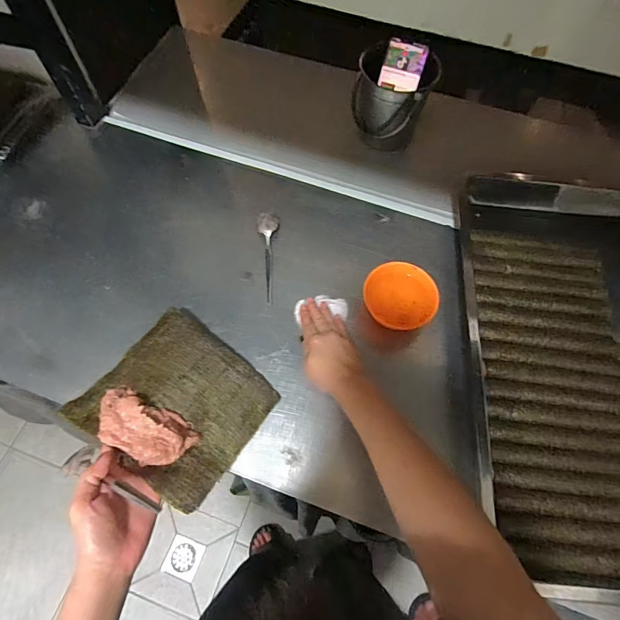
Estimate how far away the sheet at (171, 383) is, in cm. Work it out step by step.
Endpoints: (120, 360), (237, 458)
Actual size ≈ 19.1 cm
Size in the image = √((237 − 120)² + (458 − 360)²) = 153 px
Focal length ≈ 390 px
Depth = focal length × actual size / size in the image = 390 × 19.1 / 153 = 48.7 cm
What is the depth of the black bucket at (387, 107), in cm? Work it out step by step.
Endpoints: (388, 41), (388, 152)
Actual size ≈ 20.5 cm
Size in the image = 152 − 41 = 111 px
Depth = focal length × actual size / size in the image = 390 × 20.5 / 111 = 72.0 cm
